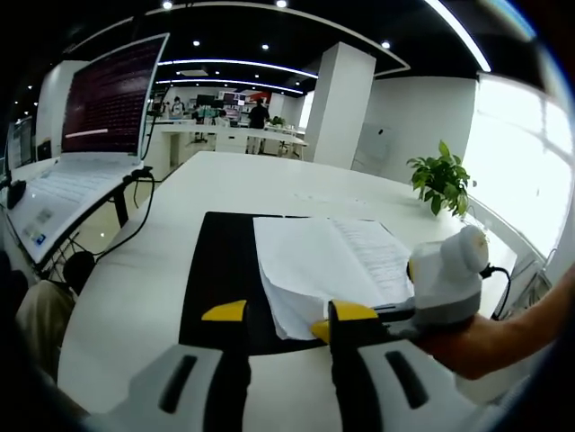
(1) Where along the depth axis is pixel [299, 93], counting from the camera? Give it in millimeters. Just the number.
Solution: 5655
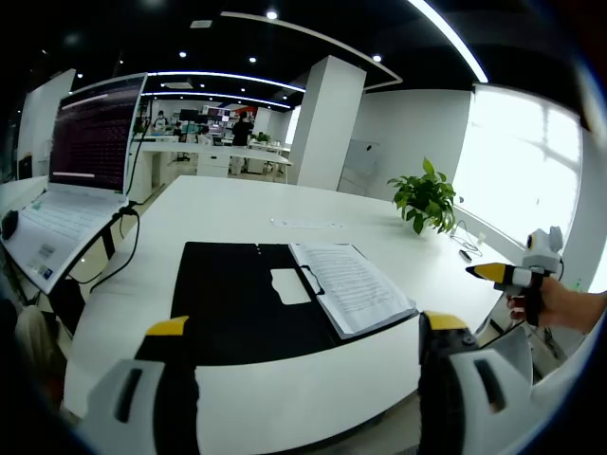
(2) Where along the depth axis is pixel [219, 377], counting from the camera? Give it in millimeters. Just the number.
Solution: 182
